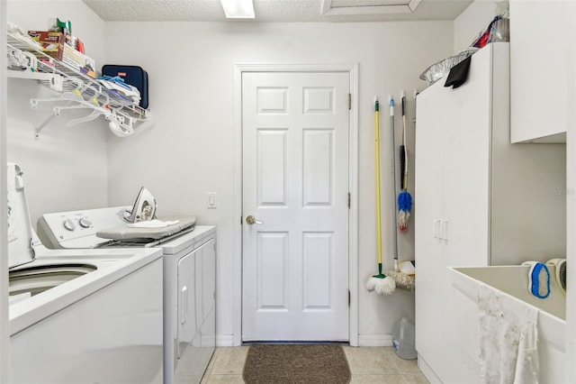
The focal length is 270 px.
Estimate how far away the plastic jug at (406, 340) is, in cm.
201.0
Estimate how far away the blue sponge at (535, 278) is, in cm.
103.1
